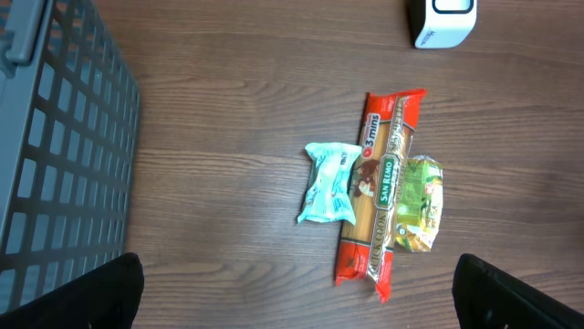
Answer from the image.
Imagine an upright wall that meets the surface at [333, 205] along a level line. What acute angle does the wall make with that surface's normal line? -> 5 deg
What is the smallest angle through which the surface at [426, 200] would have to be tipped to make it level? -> 8 deg
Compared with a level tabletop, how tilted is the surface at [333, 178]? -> 18 deg
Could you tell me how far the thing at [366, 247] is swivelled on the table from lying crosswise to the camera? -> 75 deg
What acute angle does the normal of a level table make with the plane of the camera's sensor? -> 76 deg
